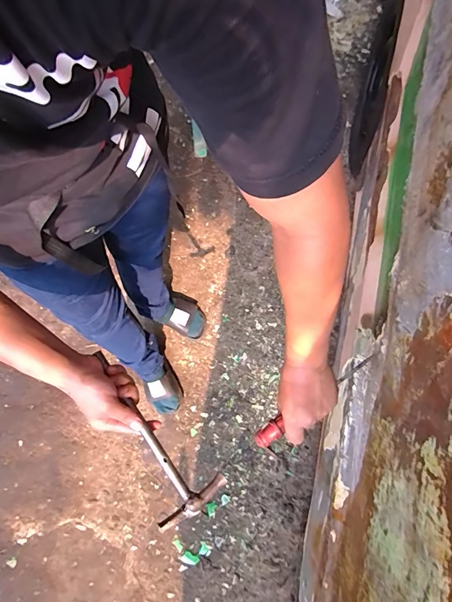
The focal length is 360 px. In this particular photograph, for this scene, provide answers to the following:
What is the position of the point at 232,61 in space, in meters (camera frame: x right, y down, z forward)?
(0.003, -0.117, 0.176)

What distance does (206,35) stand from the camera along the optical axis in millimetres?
162

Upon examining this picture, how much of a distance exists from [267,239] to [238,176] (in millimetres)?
1033

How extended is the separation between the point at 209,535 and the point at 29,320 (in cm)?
95.8

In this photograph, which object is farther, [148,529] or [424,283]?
[148,529]

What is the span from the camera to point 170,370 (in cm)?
120.1

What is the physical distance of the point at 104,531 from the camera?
43.68 inches

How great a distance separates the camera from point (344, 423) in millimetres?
621

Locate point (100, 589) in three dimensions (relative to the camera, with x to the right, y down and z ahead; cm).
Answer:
(-37.5, 86.4, 107.3)

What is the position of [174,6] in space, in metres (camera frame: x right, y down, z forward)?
(-0.021, -0.124, 0.150)

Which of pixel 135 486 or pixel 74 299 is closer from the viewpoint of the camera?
pixel 74 299

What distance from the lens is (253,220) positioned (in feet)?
4.235

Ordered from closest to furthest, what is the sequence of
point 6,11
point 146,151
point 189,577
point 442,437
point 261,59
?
1. point 6,11
2. point 261,59
3. point 442,437
4. point 146,151
5. point 189,577

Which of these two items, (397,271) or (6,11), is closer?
(6,11)

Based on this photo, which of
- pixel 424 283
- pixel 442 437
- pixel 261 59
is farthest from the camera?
pixel 424 283

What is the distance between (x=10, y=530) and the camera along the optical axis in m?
1.110

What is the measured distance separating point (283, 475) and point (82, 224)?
0.981 m

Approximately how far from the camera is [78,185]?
433 millimetres

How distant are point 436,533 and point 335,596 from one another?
0.351 metres

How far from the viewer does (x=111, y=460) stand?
1142 millimetres

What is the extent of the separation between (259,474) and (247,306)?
1.774 feet

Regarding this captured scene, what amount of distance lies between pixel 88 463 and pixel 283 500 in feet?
2.057

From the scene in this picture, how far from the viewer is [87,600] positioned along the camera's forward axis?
42.12 inches
